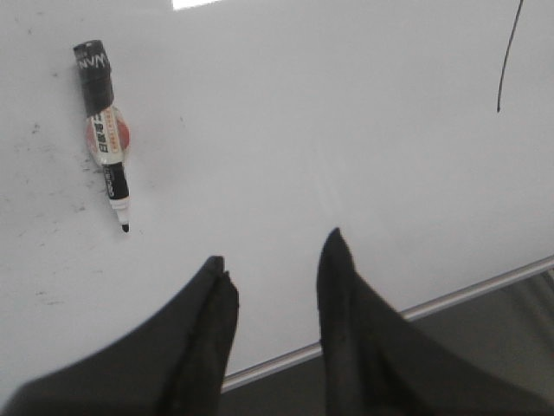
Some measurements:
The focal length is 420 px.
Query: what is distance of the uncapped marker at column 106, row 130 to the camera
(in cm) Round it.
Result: Approx. 30 cm.
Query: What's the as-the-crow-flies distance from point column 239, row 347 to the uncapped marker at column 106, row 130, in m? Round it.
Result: Approx. 0.24 m.
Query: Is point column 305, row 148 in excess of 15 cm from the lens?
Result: Yes.
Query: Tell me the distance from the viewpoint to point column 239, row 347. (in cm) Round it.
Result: Approx. 42 cm.
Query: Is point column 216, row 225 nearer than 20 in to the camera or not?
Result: Yes.
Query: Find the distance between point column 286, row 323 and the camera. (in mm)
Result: Approx. 427 mm.
